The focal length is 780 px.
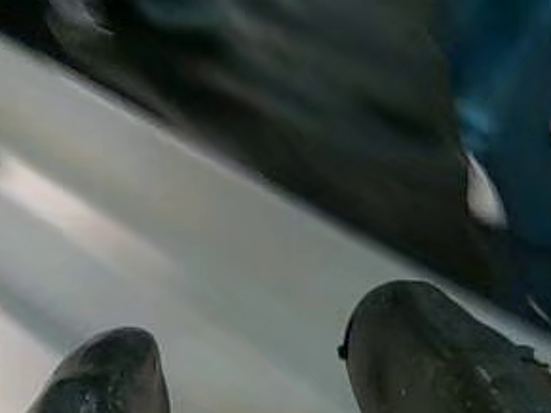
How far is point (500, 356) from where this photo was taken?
78mm

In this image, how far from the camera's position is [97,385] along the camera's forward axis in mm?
76

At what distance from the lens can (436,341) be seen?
83mm

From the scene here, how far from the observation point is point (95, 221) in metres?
0.192

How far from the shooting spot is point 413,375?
0.275 ft

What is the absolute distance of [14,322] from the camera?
0.561 ft
